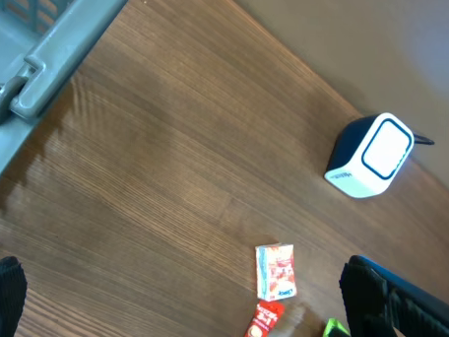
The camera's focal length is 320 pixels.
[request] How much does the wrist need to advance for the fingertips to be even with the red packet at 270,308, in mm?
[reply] 241
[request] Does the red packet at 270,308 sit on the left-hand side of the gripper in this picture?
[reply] No
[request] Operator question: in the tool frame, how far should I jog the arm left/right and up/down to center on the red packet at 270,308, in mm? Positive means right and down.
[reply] [120, 314]
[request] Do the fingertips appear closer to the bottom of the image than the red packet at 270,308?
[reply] No
